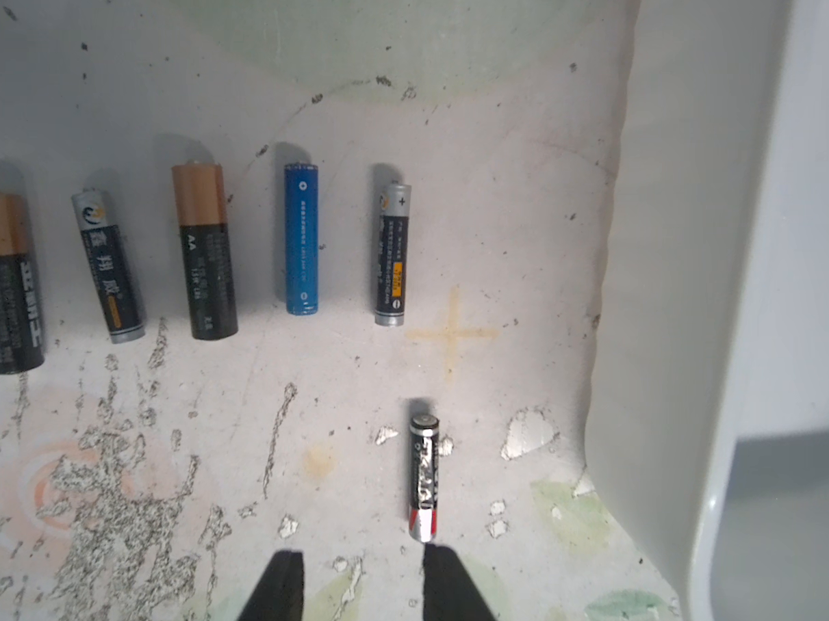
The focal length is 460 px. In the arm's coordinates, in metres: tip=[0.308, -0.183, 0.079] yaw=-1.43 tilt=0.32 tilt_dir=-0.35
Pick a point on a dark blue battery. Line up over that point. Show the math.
Dark blue battery: at (302, 175)
Going straight down, the gripper lands at: (336, 400)
Error right in the image ≈ -0.010 m
Error up in the image ≈ 0.072 m
Image right, in the arm's axes = (cos(yaw), sin(yaw)) = (cos(-1.43), sin(-1.43)) = (0.140, -0.990)
Image up, in the arm's axes = (-sin(yaw), cos(yaw)) = (0.990, 0.140)
Move = error right × image right + error up × image up = -0.010 × (0.140, -0.990) + 0.072 × (0.990, 0.140) = (0.070, 0.020) m
New position = tip + move = (0.308, -0.183) + (0.070, 0.020) = (0.378, -0.163) m
Distance to move = √(0.070² + 0.020²) = 0.073 m
Lined up before the move (within 0.02 m)? 0.073 ≥ 0.02, so no
